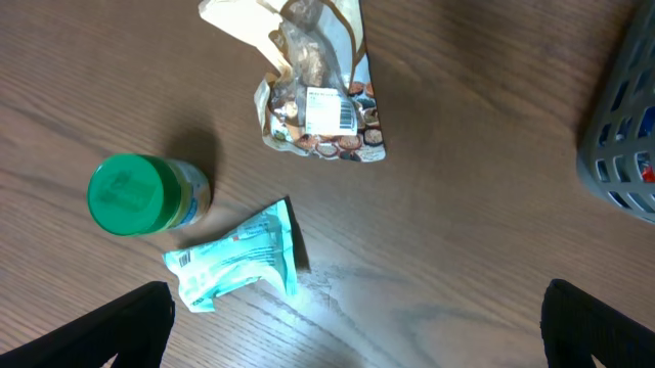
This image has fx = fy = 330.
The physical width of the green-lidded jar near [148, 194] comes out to 6.0 cm.
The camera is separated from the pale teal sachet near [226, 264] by 28.5 cm.
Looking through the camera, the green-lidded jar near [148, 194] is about 25.5 cm away.
